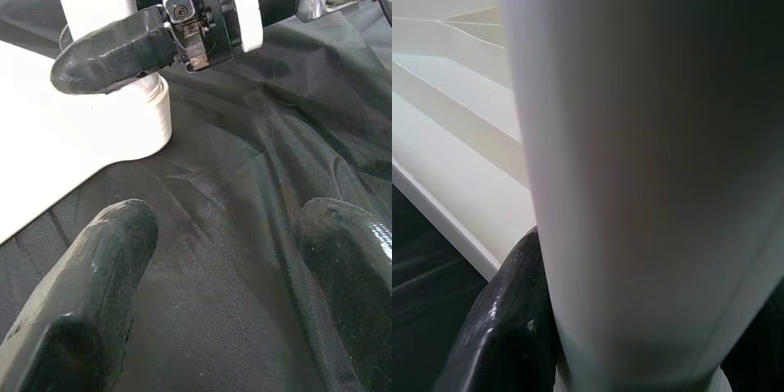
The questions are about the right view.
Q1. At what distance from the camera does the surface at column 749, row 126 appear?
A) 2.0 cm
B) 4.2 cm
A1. B

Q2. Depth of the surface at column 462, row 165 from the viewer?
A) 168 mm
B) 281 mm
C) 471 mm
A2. A

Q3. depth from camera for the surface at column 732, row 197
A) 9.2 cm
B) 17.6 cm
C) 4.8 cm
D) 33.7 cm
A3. C

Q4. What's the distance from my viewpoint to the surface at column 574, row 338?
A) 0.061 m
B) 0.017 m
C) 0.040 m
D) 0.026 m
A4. A

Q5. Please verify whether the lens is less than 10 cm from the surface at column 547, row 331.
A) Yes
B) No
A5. A

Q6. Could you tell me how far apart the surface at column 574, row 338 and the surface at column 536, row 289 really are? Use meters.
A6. 0.011 m

